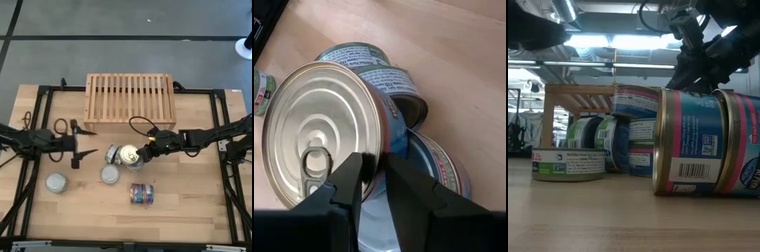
To line the gripper up with the gold-lidded tin near [322, 133] in its own frame, it must move 1 centimeter up.
In the gripper's forward direction, the gap from the tips to the gold-lidded tin near [322, 133] measures 2 centimeters.
To reach the gold-lidded tin near [322, 133], the hand has to go left.
